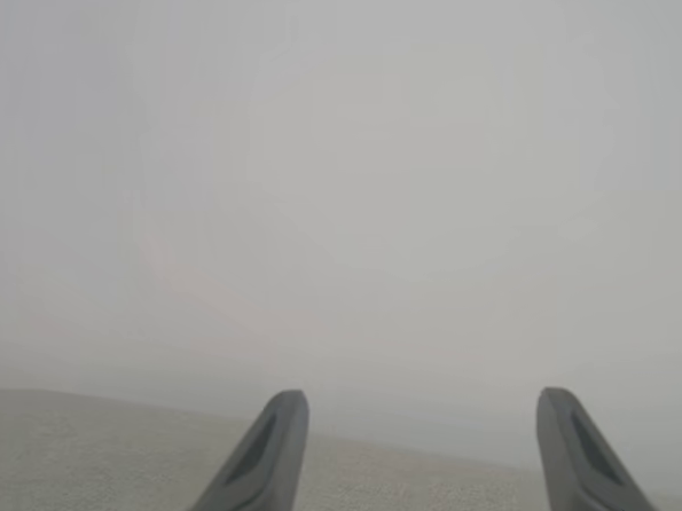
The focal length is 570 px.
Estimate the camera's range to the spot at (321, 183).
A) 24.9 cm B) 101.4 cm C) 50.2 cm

C)

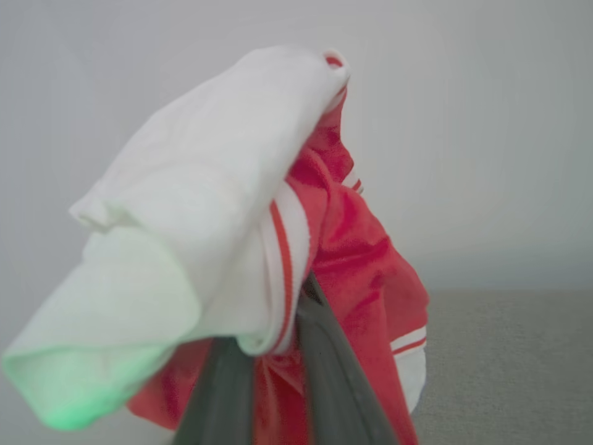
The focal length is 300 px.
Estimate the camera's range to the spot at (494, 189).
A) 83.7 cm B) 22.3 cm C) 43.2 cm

C)

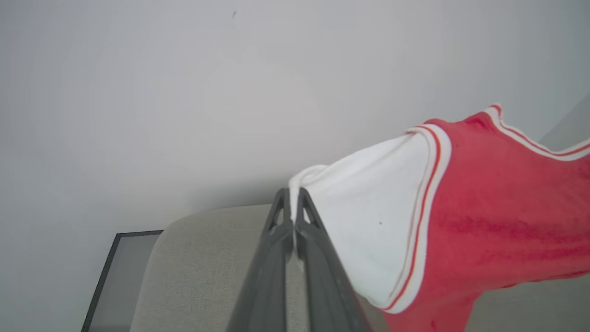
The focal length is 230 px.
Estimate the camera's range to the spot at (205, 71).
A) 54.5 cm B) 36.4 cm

B)

